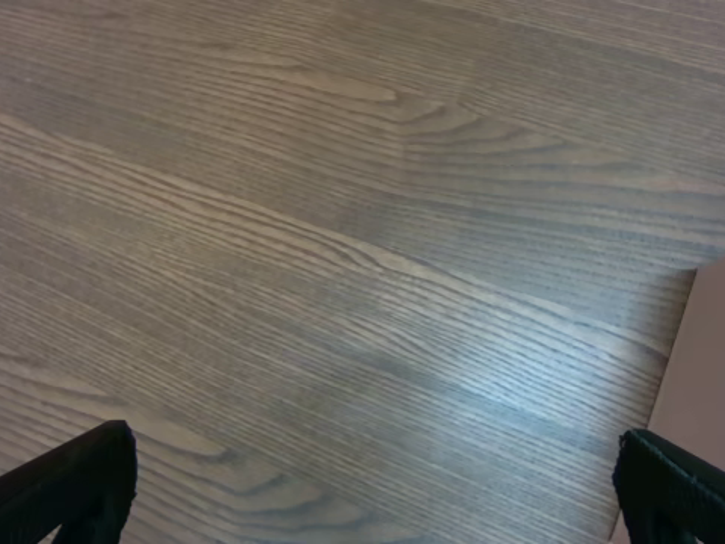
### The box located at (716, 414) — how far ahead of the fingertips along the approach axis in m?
~0.110 metres

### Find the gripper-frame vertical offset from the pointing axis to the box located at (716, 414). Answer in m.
Down 0.092 metres

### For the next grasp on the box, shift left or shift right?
Right

